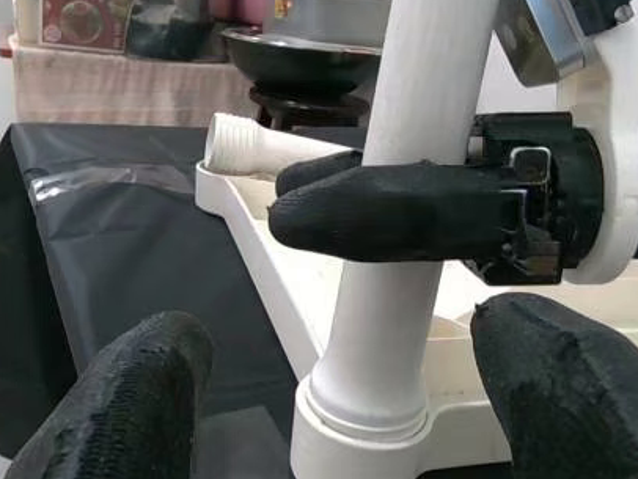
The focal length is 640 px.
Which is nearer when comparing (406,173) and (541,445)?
(541,445)

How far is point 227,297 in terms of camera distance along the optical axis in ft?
1.349

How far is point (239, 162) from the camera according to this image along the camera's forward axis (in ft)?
1.728

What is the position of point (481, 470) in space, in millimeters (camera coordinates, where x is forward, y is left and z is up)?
(287, -73, -104)

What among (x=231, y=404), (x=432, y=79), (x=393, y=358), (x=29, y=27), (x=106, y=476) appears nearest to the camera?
(x=106, y=476)

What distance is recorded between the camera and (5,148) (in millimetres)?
726

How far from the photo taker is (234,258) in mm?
469

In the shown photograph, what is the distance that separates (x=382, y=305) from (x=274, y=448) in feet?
0.327

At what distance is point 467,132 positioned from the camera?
8.10 inches

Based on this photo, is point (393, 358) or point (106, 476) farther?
point (393, 358)

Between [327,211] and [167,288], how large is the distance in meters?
0.245

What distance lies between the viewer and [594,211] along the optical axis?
0.210 meters

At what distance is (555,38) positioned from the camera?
0.651 feet

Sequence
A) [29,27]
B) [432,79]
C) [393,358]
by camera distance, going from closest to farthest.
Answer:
[432,79], [393,358], [29,27]

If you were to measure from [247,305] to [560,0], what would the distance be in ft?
0.875

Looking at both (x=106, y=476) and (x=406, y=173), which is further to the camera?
(x=406, y=173)

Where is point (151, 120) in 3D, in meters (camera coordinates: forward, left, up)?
(1.442, 0.378, 0.270)

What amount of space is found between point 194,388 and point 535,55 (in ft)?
0.553

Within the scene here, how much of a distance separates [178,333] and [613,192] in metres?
0.167

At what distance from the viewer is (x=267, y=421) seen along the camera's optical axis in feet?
0.987

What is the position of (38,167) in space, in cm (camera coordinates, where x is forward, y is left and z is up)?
(59.7, 26.4, 6.8)

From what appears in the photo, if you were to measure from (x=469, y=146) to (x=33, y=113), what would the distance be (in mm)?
1315

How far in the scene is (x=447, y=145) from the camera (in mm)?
198
